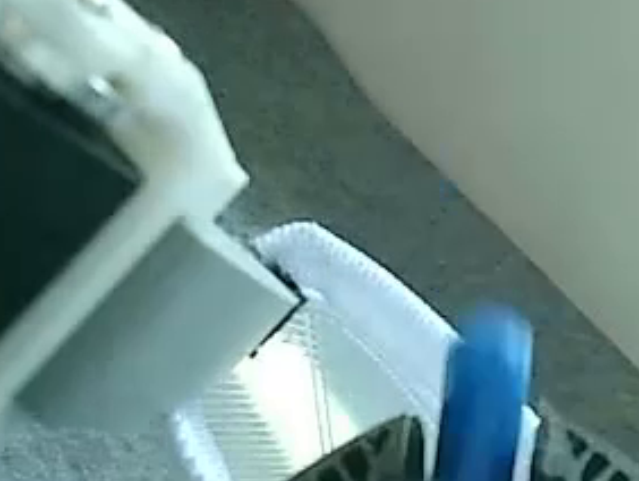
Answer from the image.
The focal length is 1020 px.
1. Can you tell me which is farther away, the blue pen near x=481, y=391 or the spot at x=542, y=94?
The spot at x=542, y=94
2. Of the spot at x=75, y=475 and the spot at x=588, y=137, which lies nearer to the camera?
The spot at x=75, y=475
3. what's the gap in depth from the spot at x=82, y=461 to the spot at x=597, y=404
Roughly 112 mm
